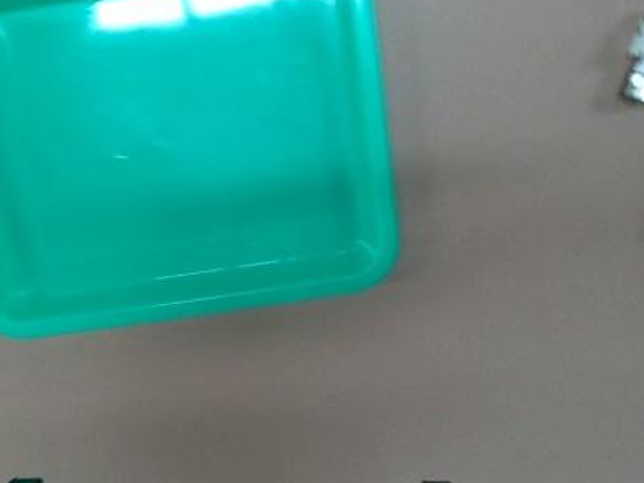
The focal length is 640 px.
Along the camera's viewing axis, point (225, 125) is 0.476 m out.
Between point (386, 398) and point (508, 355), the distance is 0.108 m.
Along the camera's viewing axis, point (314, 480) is 0.564 m out.
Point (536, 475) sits 0.576 m from the camera.
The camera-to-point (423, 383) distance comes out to 0.545 m.
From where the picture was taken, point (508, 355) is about 0.543 m away.
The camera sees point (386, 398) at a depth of 0.546 m.
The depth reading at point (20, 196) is 0.479 m.
